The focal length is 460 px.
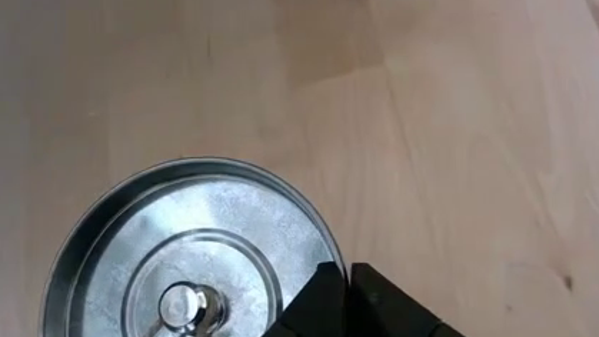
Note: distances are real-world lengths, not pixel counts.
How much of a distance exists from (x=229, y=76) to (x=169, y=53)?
0.038 m

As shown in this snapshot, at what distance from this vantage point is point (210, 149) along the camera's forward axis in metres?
0.222

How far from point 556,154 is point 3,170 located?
26.5cm

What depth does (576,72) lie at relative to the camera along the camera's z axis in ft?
0.669

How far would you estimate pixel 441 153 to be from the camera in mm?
201

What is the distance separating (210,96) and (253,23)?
4.5 centimetres

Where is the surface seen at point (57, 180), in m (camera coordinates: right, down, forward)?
(-0.121, 0.006, 0.231)

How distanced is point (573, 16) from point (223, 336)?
0.674 ft

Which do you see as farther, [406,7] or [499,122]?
[406,7]

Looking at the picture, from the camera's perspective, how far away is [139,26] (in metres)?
0.257

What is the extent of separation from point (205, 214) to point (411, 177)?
10.1 cm

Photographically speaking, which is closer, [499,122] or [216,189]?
[216,189]

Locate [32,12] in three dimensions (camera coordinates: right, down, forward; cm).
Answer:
(-15.6, -9.1, 27.5)

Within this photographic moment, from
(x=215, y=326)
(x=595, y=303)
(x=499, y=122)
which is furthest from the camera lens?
(x=499, y=122)

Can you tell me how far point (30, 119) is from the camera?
0.248m

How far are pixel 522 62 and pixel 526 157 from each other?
46 mm

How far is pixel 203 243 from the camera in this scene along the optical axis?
0.429 ft

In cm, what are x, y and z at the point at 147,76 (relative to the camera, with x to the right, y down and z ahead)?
(-7.9, -4.7, 24.3)

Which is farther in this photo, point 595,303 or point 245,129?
point 245,129

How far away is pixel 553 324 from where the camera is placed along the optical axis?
16.9cm

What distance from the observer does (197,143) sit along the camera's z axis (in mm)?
224

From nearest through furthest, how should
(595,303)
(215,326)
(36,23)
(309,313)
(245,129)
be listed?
1. (309,313)
2. (215,326)
3. (595,303)
4. (245,129)
5. (36,23)

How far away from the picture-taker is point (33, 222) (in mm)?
225
